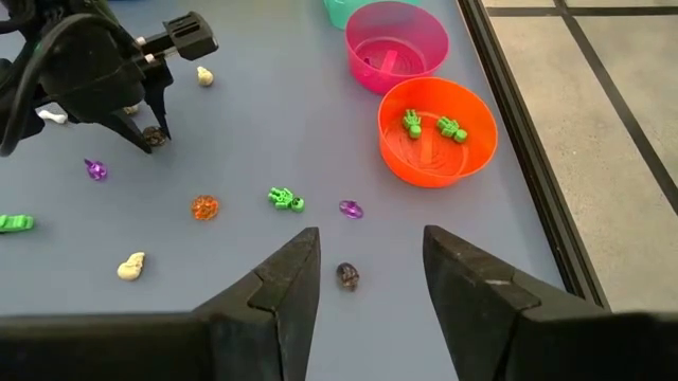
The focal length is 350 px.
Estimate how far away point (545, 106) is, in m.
1.51
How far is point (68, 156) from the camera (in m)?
0.34
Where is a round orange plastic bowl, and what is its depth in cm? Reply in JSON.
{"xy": [429, 160], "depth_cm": 36.5}
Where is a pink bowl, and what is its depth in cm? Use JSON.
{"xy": [396, 35], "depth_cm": 43.0}
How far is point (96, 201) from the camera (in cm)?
31.7
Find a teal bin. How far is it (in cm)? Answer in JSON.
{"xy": [337, 17], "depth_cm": 43.2}
